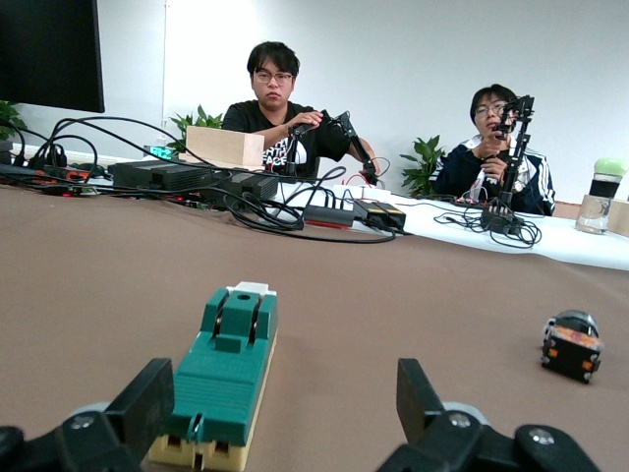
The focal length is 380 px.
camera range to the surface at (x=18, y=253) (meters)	0.39
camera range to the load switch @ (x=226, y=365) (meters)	0.20
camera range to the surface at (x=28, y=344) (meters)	0.25
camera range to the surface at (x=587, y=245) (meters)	0.90
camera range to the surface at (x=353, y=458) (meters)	0.19
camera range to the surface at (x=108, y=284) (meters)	0.35
